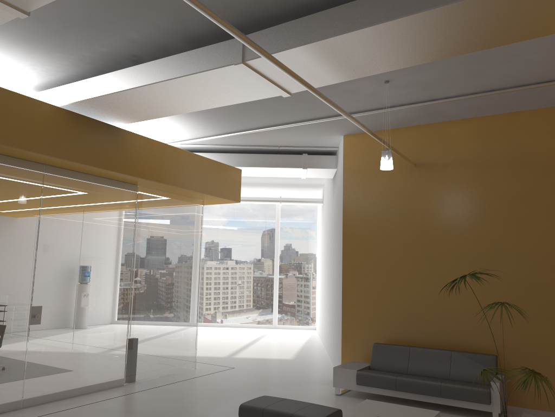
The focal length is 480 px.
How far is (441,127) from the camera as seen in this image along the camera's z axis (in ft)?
27.0

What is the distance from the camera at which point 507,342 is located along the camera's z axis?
728 centimetres

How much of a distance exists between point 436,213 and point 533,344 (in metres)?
2.42

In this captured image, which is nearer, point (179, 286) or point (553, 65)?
point (553, 65)

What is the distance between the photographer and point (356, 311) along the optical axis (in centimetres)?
857

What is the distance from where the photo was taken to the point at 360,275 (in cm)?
863

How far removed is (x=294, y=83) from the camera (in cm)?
554

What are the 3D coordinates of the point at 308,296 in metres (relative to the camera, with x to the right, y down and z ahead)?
(1.08, 3.06, 16.72)

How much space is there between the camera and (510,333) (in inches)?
286

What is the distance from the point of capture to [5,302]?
20.4 feet

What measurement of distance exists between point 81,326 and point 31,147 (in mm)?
2743

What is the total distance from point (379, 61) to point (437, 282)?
4311mm

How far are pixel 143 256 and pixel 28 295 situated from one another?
82.0 inches

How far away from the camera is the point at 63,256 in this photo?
697 cm

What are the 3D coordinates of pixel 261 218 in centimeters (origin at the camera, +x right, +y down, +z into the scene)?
(-57, 34, 1713)

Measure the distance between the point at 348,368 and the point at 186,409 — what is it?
100 inches

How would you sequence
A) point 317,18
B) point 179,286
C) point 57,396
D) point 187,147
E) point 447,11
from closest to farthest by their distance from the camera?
1. point 447,11
2. point 317,18
3. point 57,396
4. point 179,286
5. point 187,147

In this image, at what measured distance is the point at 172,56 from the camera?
5574 millimetres

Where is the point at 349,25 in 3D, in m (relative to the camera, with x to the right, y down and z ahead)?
(0.66, -1.67, 4.40)

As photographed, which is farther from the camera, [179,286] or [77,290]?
[179,286]

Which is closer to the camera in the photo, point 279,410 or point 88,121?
point 279,410

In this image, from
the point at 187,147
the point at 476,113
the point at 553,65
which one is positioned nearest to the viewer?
the point at 553,65

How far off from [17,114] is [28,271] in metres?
2.09
